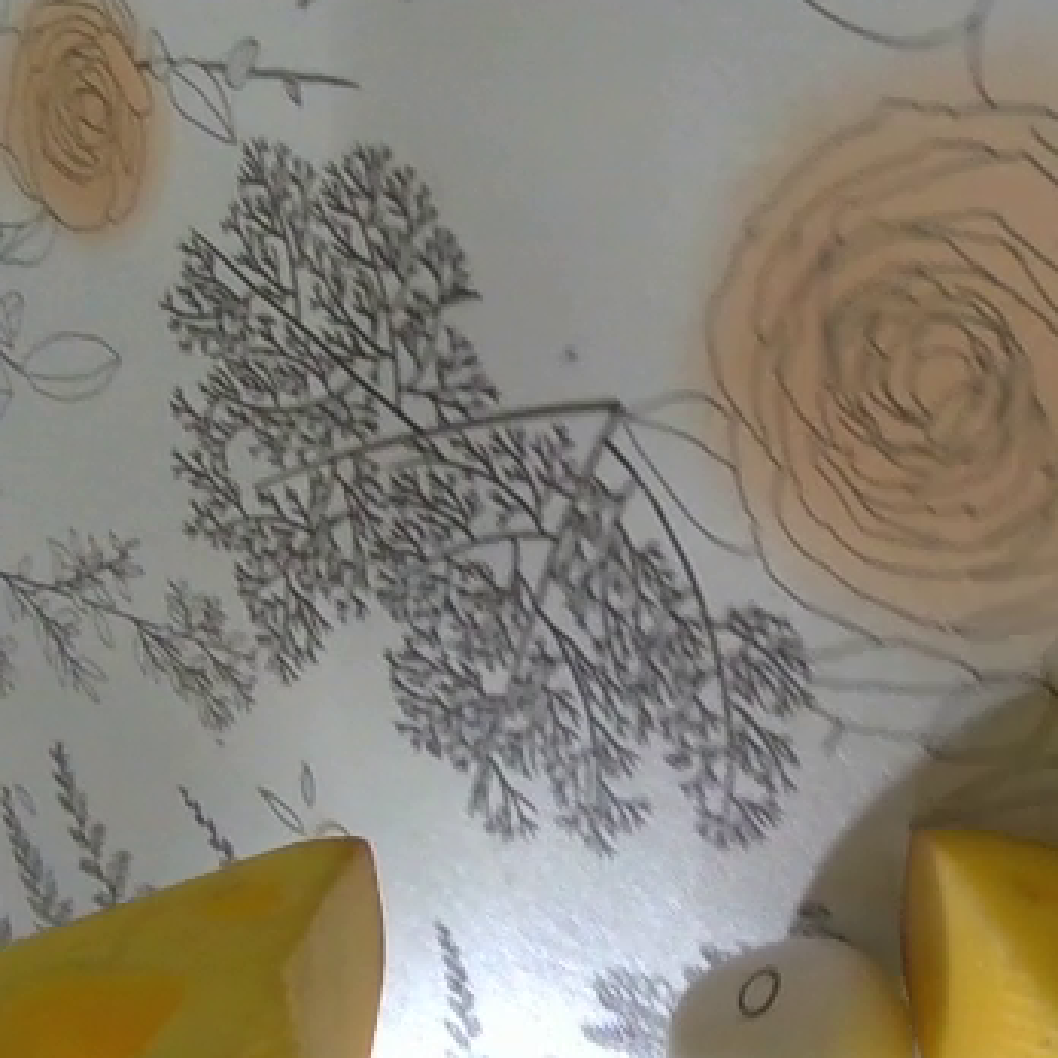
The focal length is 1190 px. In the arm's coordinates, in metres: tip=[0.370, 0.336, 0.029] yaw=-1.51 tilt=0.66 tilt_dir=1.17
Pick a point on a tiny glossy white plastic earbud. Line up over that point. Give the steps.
Tiny glossy white plastic earbud: at (788, 1050)
Going straight down, the gripper lands at: (729, 823)
Gap right in the image ≈ 0.010 m
Gap up in the image ≈ -0.013 m
Image right, in the arm's axes = (cos(yaw), sin(yaw)) = (cos(-1.51), sin(-1.51)) = (0.061, -0.998)
Image up, in the arm's axes = (-sin(yaw), cos(yaw)) = (0.998, 0.061)
Move = gap right × image right + gap up × image up = 0.010 × (0.061, -0.998) + (-0.013) × (0.998, 0.061) = (-0.012, -0.011) m
Target = tip + move = (0.370, 0.336) + (-0.012, -0.011) = (0.358, 0.325) m
Distance to move = √((-0.012)² + (-0.011)²) = 0.016 m
Lined up to begin with (within 0.02 m)? 0.016 < 0.02, so yes
